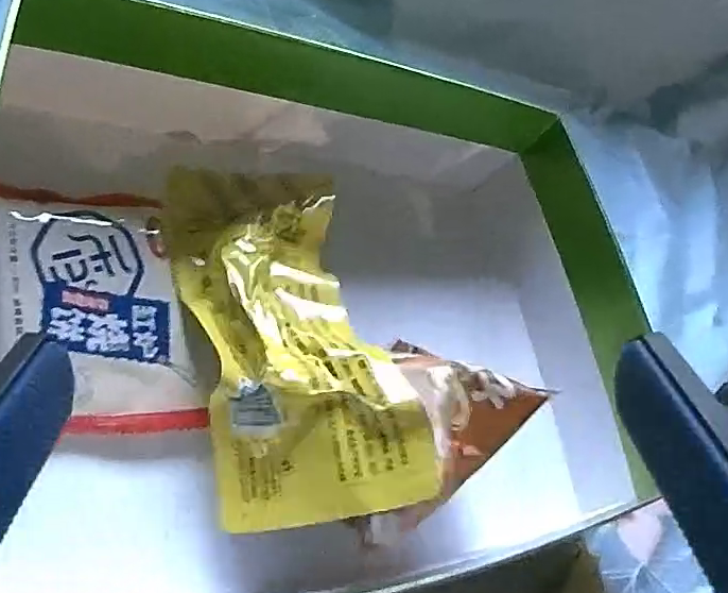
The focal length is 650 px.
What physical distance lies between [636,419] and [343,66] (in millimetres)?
196

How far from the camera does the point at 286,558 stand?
8.53 inches

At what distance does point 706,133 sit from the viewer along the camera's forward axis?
567mm

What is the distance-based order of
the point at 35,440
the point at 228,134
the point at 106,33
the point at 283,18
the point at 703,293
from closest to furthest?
the point at 35,440 < the point at 106,33 < the point at 228,134 < the point at 283,18 < the point at 703,293

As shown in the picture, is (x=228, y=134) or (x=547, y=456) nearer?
(x=228, y=134)

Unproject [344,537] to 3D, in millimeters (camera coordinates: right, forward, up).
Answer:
(-7, 232, -91)

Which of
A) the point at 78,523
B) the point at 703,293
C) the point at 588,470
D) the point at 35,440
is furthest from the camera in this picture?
the point at 703,293

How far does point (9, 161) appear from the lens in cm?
21.5

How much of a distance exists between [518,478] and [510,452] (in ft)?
0.044

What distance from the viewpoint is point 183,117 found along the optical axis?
0.838ft

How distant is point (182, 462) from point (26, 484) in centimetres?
12.6

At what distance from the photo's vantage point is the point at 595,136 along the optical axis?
1.547ft

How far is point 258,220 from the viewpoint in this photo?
259mm

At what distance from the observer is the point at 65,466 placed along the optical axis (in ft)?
0.624

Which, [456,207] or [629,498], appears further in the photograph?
[456,207]

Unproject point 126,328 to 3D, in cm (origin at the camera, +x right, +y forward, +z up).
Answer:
(-8.0, 21.1, -1.3)

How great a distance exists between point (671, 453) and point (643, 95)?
1.766 ft

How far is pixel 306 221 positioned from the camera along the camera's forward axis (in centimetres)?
26.7

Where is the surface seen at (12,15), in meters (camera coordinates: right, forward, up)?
(-0.110, 0.165, 0.081)

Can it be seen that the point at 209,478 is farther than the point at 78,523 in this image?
Yes

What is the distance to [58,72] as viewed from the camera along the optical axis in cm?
21.5

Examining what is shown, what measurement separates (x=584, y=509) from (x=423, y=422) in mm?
153

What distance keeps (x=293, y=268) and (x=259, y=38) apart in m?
0.088
